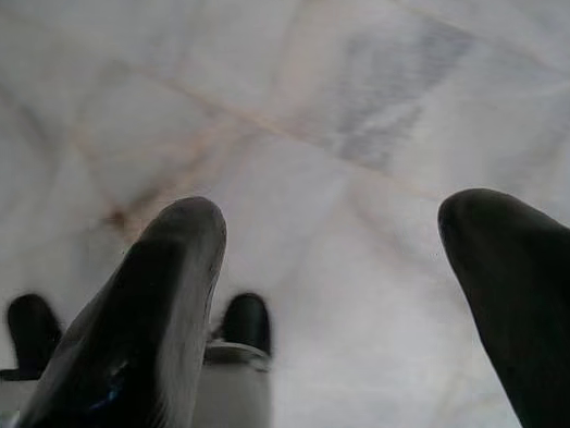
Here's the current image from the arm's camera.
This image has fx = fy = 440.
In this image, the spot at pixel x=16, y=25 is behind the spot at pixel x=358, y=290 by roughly 12.9 centimetres.
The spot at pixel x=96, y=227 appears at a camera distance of 64.4 centimetres.
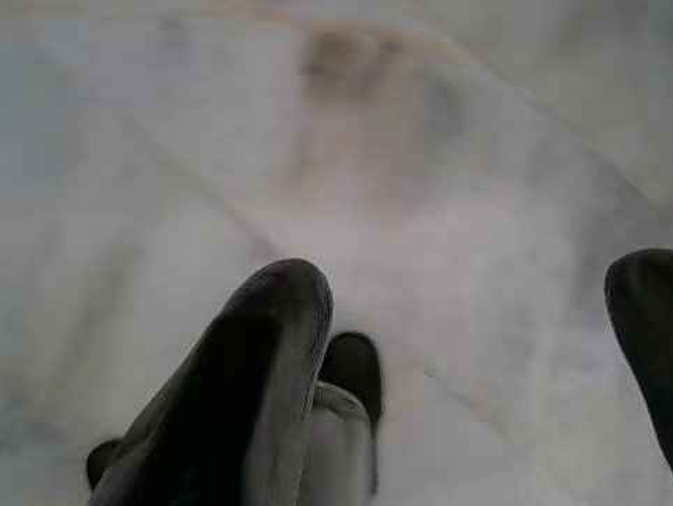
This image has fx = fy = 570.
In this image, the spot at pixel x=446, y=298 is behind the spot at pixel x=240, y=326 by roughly 56.2 centimetres.
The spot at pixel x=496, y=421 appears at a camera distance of 62.3 centimetres.
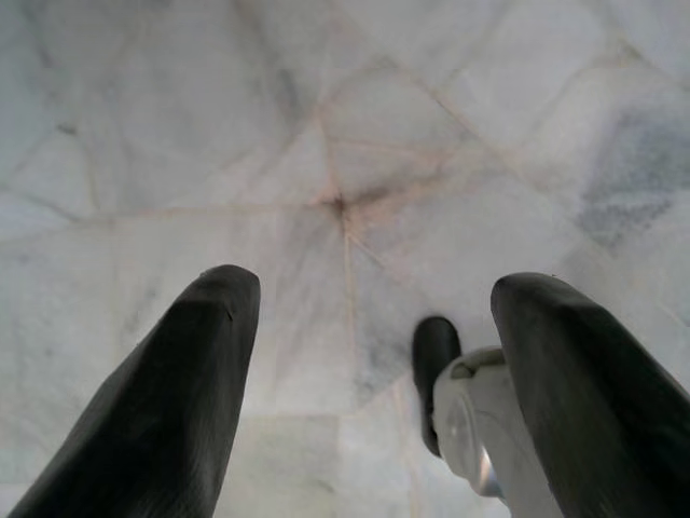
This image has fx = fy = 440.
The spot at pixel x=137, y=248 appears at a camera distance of 67.0 centimetres.
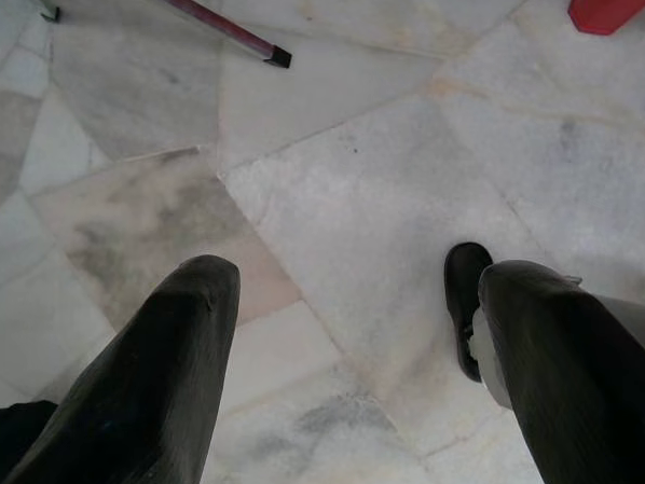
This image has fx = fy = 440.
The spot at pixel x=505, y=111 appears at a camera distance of 60.9 centimetres.
